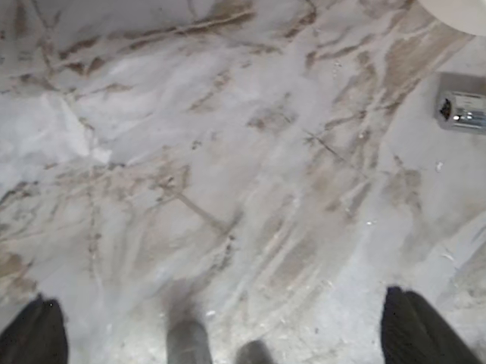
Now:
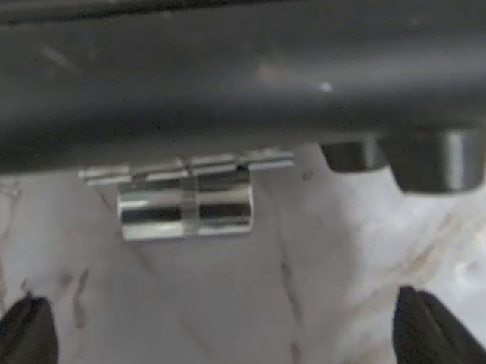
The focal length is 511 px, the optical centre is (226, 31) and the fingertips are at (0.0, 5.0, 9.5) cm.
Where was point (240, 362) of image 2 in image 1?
[159, 3]
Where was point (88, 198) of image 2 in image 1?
out of view
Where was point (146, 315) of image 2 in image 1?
out of view
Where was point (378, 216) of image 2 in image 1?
out of view
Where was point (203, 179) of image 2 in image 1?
out of view
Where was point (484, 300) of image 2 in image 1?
out of view
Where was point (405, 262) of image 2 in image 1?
out of view
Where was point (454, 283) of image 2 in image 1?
out of view
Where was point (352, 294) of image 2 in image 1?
out of view
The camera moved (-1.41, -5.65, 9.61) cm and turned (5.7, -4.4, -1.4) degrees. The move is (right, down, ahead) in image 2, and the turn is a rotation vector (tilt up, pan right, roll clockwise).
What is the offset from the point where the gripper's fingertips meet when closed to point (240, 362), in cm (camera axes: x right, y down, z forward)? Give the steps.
Same point in image 1: (159, 3)
Lens distortion: small
With the camera's turn undone = (159, 3) rotated by (-5.7, 4.4, 1.4) degrees = (199, 53)
Parallax in y = 53 − 362 = -309 px
Pixels from centre = 53 − 31 = 22 px
Depth = (focal length × move down − pixels from centre × move ahead) / parallax = (511 × (-5.65) − 22 × 9.61) / (-309) = (-2887.15 − 211.42) / (-309) = -3098.57 / (-309) = 10.0 cm
Right of the camera ≈ 0.3 cm
Down from the camera ≈ 6.0 cm
Offset = (right, down, depth) − fingertips = (0.3, 6.0, 10.0) − (0.0, 5.0, 9.5) = (0.3, 1.0, 0.5) cm
Between the fingers? maybe
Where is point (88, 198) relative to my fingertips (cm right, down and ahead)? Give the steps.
Same point in image 1: out of view, so can't triangulate
Estimated depth ≈ 11.1 cm
Right of the camera ≈ -3.0 cm
Down from the camera ≈ 3.4 cm
Offset = (right, down, depth) − fingertips = (-3.0, 3.4, 11.1) − (0.0, 5.0, 9.5) = (-3.0, -1.6, 1.6) cm
Between the fingers? no
